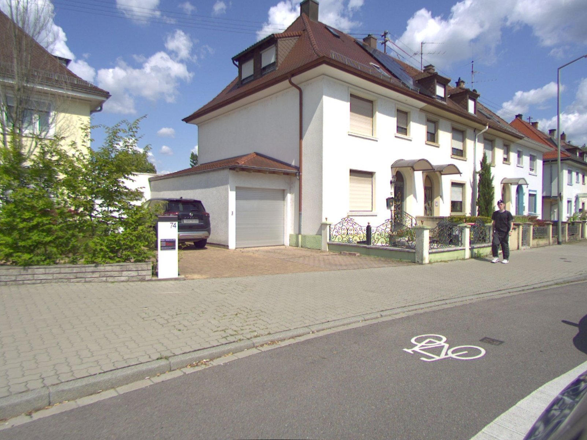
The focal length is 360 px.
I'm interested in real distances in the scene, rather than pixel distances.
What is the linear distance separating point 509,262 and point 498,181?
1474 centimetres

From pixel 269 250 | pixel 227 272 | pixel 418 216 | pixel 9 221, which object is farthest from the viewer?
pixel 418 216

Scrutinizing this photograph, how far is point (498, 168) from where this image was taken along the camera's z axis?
23.4m

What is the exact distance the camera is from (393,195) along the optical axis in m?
15.8

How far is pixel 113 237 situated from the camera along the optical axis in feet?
21.3

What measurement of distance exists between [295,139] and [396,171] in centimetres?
479

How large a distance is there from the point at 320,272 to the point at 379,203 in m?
7.72

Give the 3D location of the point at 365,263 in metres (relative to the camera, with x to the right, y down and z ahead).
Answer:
(1.92, 1.12, 9.83)

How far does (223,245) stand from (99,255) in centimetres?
633

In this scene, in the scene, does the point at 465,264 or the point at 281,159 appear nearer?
the point at 465,264

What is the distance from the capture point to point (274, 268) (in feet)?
28.4

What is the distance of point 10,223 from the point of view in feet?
19.5

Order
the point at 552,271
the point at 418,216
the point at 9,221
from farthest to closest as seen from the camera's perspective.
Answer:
the point at 418,216 > the point at 552,271 > the point at 9,221

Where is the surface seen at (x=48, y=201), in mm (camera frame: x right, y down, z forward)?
(-4215, -303, 6079)

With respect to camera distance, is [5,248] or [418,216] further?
[418,216]

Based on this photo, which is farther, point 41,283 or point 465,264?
point 465,264

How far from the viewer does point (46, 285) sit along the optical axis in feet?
19.5

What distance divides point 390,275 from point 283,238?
6.48m

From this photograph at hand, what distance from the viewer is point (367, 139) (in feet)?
47.7

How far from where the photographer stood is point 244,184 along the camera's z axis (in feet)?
41.9

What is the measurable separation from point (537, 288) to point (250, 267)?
6.23m

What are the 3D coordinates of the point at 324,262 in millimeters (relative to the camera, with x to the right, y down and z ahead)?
(818, 1098, 9886)

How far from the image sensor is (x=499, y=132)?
2312 centimetres
